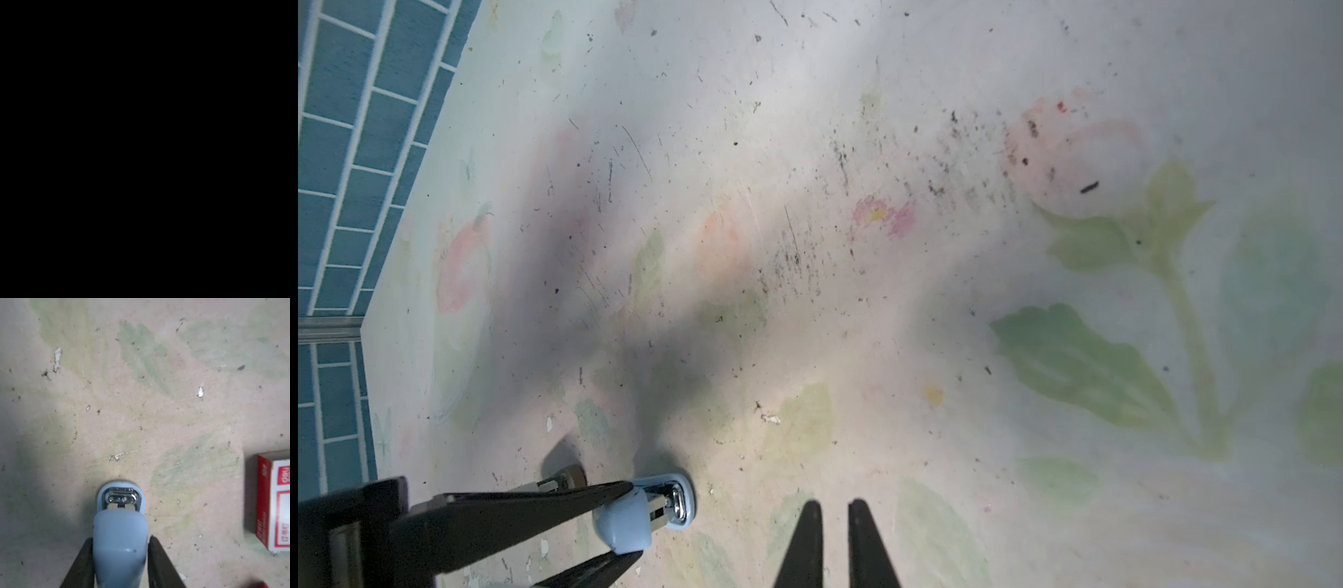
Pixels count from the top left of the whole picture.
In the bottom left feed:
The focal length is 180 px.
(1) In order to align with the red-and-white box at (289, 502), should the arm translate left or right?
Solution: Going by the photo, right.
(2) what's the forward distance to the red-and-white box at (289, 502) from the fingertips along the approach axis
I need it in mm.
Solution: The red-and-white box at (289, 502) is 11 mm ahead.
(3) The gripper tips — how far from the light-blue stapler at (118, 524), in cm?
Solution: 1.8 cm from the fingertips.
